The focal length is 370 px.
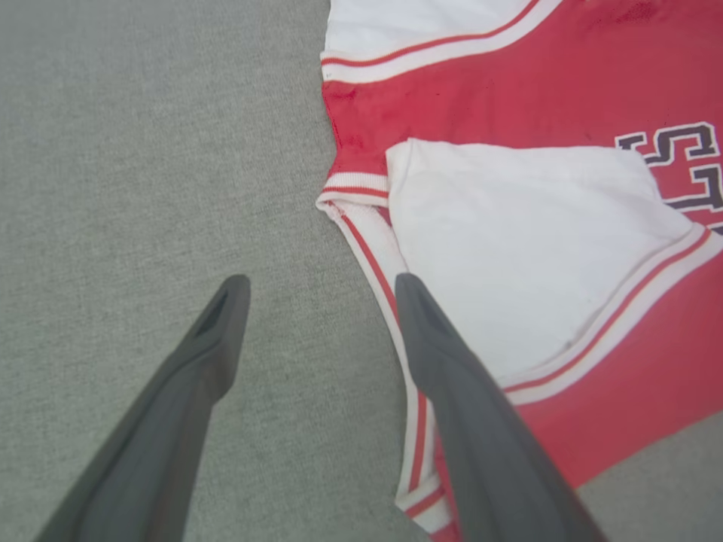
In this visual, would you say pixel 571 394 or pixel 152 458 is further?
pixel 571 394

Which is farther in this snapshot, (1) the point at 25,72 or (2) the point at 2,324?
(1) the point at 25,72

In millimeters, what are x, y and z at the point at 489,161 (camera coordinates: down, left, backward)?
(-56, -65, -189)

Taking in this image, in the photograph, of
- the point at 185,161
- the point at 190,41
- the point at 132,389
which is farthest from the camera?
the point at 190,41

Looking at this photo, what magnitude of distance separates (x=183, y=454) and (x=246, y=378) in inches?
3.88

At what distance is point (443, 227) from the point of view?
0.177 m

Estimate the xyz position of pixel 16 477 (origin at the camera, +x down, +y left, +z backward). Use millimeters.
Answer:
(90, 148, -143)

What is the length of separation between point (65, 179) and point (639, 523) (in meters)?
0.331

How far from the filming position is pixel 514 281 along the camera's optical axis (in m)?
0.174

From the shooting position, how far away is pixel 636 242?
0.594 ft

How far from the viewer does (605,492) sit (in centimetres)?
17.1

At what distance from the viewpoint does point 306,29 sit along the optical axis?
226 mm

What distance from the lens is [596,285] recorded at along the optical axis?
17.8 cm

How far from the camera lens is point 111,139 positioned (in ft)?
0.628

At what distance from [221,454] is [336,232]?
0.370 feet

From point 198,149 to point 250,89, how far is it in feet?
0.161

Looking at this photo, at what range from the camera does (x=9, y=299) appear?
16.2cm

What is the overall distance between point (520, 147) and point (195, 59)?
0.658 feet

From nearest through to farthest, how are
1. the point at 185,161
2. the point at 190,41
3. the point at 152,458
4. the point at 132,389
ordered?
the point at 152,458, the point at 132,389, the point at 185,161, the point at 190,41

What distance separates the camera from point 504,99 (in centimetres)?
21.4

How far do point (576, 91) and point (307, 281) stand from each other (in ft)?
0.645

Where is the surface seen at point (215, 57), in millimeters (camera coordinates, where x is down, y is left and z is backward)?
(-132, 90, -215)

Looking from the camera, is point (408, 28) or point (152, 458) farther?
point (408, 28)
